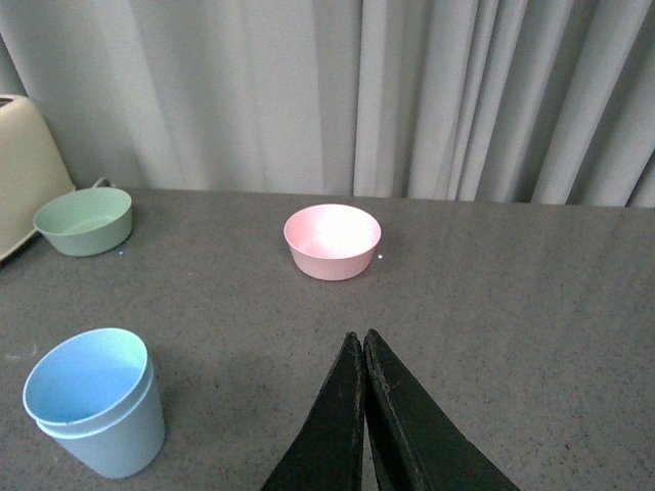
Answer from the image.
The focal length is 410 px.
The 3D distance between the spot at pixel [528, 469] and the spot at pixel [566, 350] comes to 150 millimetres.
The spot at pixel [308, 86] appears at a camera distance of 573 millimetres.
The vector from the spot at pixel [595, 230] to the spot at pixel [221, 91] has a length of 598 millimetres.
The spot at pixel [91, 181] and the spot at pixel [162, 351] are 454 millimetres apart.
